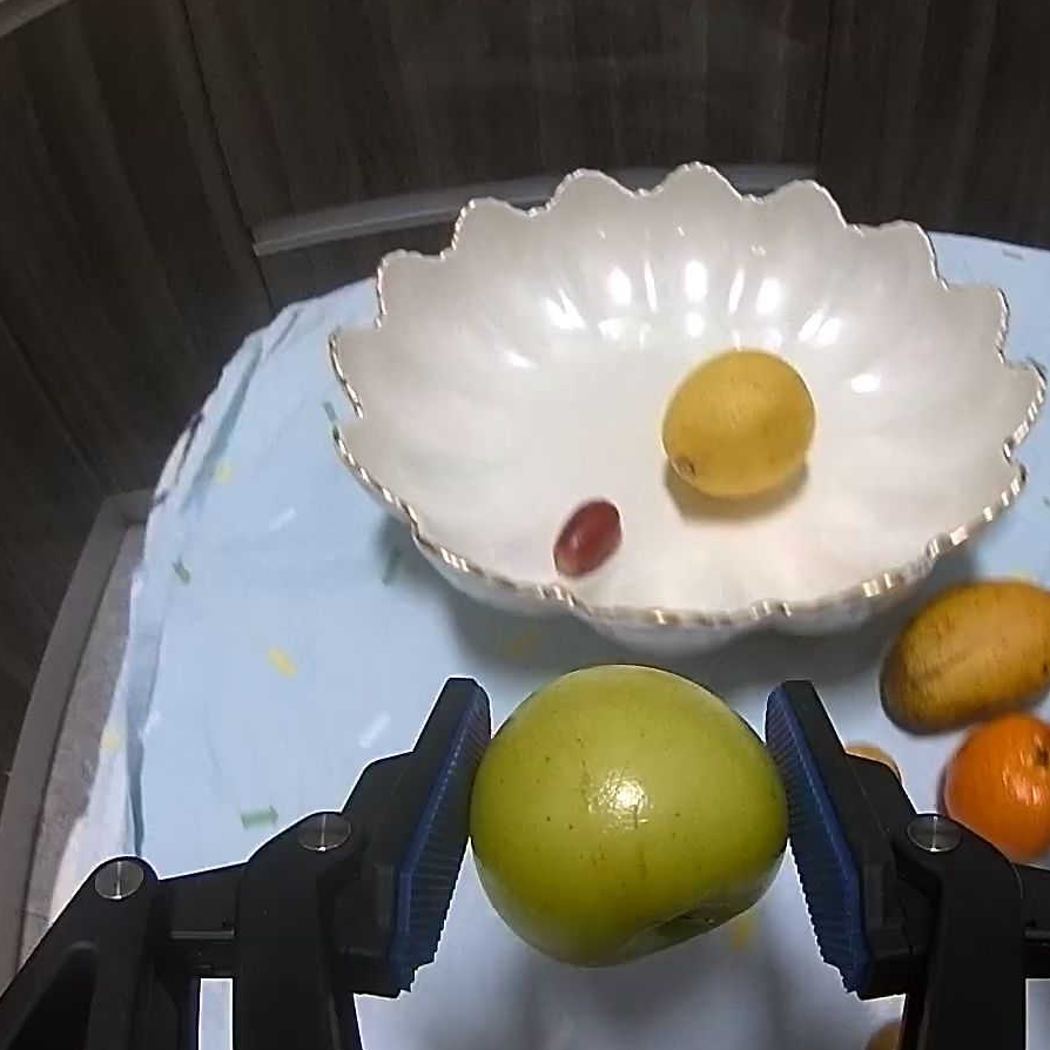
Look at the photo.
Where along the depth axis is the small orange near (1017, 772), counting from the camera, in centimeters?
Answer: roughly 18.1cm
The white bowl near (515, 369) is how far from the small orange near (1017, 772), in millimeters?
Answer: roughly 276mm
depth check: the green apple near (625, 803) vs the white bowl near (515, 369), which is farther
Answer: the white bowl
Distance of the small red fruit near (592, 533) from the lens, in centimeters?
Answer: roughly 26.2cm
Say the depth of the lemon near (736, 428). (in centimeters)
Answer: roughly 25.6cm
